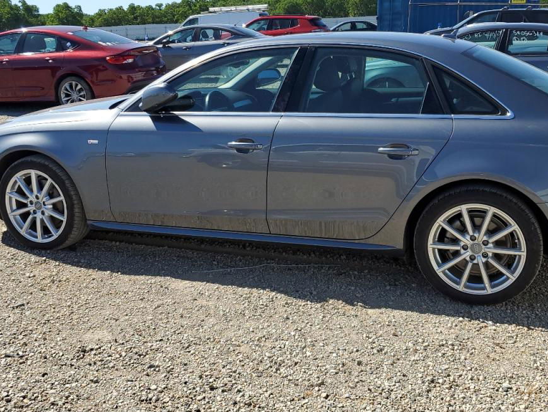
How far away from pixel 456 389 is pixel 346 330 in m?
0.79

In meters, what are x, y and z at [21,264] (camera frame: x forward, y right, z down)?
(4.89, -1.81, 0.42)

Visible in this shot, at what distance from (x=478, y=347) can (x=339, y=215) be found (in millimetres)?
1171

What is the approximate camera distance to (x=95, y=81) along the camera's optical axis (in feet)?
37.6

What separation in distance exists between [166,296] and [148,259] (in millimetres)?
725

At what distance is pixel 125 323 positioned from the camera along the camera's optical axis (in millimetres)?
3924

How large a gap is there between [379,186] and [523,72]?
1226 millimetres

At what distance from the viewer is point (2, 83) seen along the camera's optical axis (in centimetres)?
1247

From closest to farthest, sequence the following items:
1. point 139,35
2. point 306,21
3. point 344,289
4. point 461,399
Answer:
point 461,399 → point 344,289 → point 306,21 → point 139,35

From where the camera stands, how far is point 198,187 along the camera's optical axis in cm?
448

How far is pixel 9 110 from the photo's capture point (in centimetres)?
1329

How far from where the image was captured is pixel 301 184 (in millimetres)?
4178

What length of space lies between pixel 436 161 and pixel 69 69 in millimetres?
9273

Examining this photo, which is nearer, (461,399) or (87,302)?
(461,399)

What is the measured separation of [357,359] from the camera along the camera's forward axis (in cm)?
341

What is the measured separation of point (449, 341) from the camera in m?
3.54

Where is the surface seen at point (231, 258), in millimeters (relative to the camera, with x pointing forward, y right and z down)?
(4829, -308, 380)

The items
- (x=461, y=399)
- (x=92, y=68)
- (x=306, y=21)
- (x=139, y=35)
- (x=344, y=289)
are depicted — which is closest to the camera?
(x=461, y=399)

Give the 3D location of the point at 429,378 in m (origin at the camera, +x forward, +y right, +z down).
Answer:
(3.20, 0.76, 0.84)

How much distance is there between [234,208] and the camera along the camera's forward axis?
4.41m

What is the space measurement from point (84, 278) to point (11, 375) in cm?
125

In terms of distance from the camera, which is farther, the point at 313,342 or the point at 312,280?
the point at 312,280

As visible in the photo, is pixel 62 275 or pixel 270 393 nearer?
pixel 270 393
